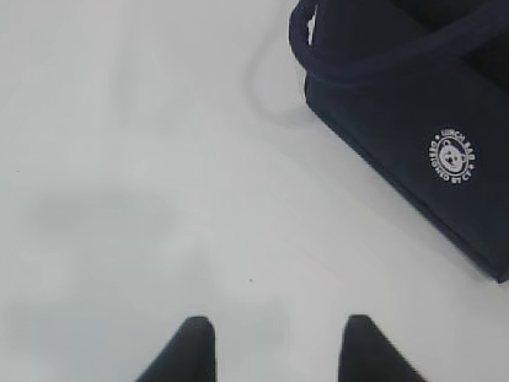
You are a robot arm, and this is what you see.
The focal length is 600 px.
Vertical misalignment, gripper frame, to the bag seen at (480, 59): how much and which way? Answer in a sentence.
Answer:
Move 3.0 cm up.
Does the white round logo lie closer than 50 cm to the tips of the claw?
Answer:
Yes.
To get my fingers lined up with the bag, which way and how far do I move sideways? Tell me briefly.
Answer:
From here, 10.9 cm to the right.
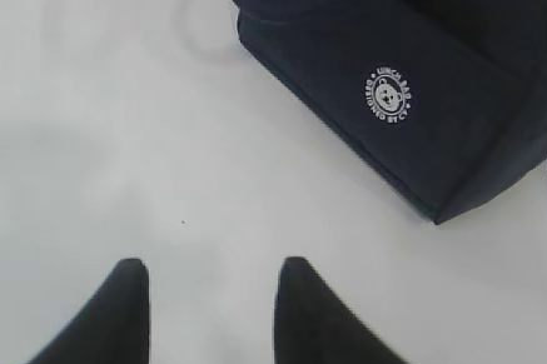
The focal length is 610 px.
Does the white round logo lie closer than 63 cm to the tips of the claw?
Answer:
Yes.
